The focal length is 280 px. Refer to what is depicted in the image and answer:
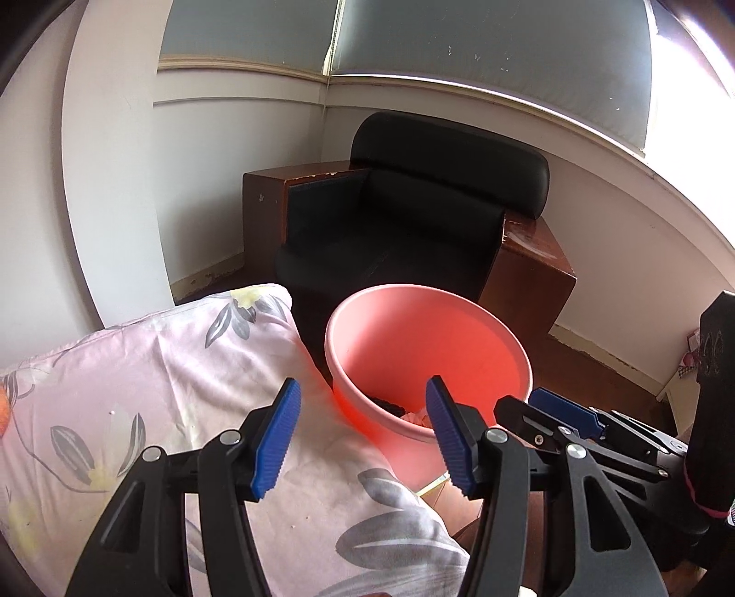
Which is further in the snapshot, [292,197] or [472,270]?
[472,270]

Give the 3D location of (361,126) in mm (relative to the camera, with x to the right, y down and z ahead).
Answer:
(-13, -786, 1017)

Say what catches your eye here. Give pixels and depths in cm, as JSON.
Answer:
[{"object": "floral bedding", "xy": [138, 386], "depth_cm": 21.0}]

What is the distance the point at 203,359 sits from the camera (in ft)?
0.844

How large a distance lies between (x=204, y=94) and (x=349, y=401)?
1.129 m

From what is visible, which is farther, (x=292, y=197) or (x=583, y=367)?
(x=583, y=367)

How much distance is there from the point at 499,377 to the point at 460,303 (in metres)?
0.109

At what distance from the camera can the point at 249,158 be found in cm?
105.3

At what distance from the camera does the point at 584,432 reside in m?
0.123

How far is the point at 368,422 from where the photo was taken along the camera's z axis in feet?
0.712

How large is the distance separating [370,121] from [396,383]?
1.084m

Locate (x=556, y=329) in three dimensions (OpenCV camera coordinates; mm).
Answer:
(969, 89, 1195)

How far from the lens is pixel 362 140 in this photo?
1.024 meters

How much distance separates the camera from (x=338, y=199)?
0.919 m

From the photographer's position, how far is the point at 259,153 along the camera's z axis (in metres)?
1.081

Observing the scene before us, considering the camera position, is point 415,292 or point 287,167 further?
point 287,167

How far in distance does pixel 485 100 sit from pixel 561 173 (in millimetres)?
429

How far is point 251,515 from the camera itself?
0.153m
